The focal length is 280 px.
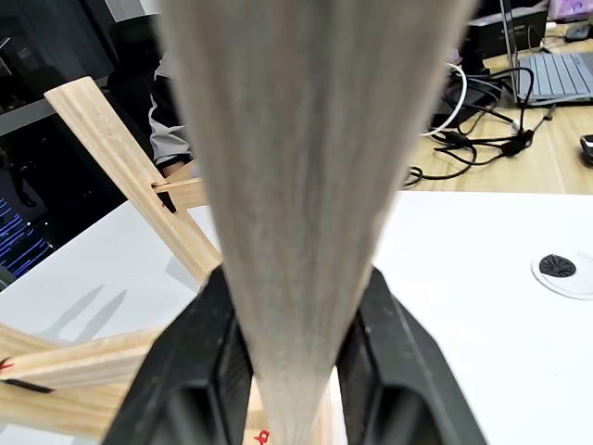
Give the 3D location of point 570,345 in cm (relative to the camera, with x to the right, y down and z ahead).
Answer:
(19.6, 7.6, 19.9)

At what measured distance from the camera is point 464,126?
1.707 feet

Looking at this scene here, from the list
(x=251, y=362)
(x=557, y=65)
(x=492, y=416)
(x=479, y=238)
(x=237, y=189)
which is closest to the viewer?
(x=237, y=189)

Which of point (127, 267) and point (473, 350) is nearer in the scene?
point (473, 350)

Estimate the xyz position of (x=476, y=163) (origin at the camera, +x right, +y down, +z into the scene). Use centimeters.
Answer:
(25.6, -10.7, 40.0)

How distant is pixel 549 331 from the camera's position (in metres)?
0.209

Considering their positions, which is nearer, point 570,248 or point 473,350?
point 473,350

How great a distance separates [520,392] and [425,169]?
13.15 inches

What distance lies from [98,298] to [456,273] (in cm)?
42.7

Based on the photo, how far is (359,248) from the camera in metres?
0.053

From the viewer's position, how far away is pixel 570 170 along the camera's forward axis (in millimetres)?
355

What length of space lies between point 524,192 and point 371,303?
1.276ft

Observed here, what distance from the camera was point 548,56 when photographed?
68.7 cm

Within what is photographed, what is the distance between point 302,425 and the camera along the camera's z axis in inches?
3.76

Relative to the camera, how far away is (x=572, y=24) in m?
0.925

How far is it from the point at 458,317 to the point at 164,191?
0.850 feet

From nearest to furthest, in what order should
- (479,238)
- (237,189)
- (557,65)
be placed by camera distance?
(237,189), (479,238), (557,65)

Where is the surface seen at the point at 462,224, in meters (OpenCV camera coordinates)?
(0.187, -0.016, 0.315)

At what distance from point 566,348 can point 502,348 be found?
0.134 ft

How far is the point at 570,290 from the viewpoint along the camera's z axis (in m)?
0.229

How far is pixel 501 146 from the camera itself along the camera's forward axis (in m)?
0.425

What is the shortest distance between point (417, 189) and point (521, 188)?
4.68 inches

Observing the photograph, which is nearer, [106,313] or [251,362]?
[251,362]
